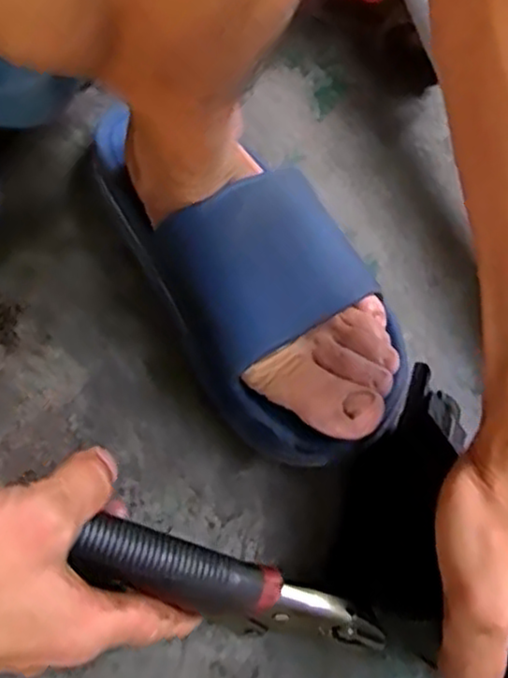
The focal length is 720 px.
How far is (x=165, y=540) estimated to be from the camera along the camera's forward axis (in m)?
0.325

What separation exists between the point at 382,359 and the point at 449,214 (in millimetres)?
161

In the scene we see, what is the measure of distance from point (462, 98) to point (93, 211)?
0.976ft

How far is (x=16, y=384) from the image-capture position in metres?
0.442

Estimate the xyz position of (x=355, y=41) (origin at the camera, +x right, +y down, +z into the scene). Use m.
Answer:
(0.077, -0.226, 0.537)

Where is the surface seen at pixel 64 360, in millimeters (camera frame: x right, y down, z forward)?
(-119, 13, 449)

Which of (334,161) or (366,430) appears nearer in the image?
(366,430)

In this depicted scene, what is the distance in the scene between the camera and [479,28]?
232 millimetres

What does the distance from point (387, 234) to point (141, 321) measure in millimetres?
173

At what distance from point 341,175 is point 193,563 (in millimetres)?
290

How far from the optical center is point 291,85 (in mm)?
529

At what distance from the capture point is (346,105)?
0.523m

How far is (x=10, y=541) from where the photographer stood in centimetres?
26.0

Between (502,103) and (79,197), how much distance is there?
13.01 inches

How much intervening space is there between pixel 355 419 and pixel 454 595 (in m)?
0.090

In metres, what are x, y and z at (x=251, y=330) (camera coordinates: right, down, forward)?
(-0.002, -0.005, 0.376)

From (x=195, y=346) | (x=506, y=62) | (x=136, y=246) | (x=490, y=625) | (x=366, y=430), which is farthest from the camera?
(x=136, y=246)

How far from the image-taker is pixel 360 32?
0.538 m

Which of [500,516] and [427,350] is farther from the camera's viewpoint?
[427,350]

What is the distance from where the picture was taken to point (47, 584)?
27.1cm

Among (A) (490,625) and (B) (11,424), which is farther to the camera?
(B) (11,424)

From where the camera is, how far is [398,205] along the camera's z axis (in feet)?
1.600

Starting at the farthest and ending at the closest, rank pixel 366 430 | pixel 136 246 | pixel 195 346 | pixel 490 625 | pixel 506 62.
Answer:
pixel 136 246 > pixel 195 346 > pixel 366 430 > pixel 490 625 > pixel 506 62
